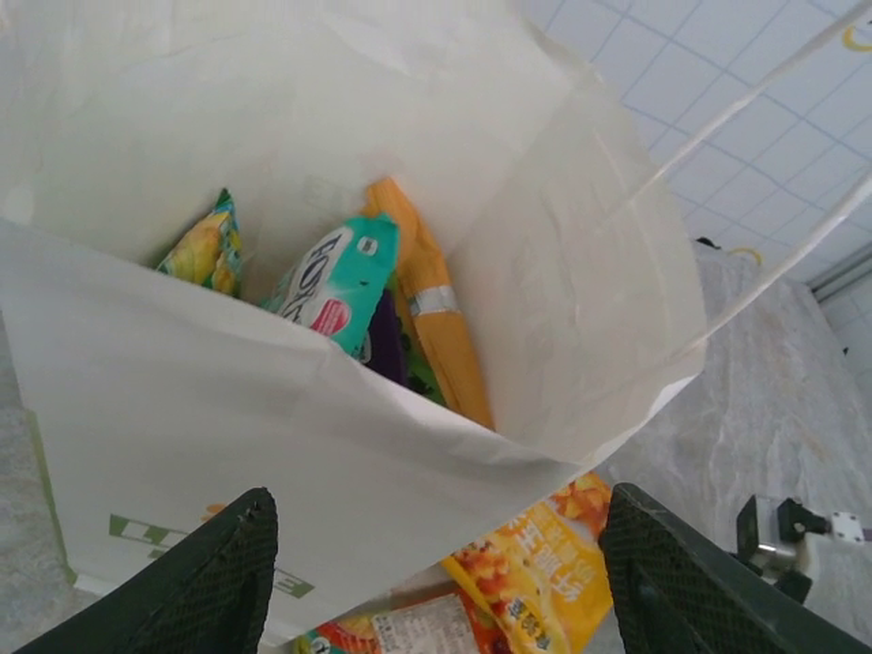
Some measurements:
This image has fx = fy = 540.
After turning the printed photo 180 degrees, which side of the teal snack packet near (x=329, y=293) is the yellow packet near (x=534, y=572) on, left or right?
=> left
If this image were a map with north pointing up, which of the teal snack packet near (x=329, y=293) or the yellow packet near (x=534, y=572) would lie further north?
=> the teal snack packet
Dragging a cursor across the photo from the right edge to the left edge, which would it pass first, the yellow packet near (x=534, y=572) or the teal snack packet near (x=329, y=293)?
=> the yellow packet
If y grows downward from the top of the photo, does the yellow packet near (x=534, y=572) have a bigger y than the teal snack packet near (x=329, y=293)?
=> yes
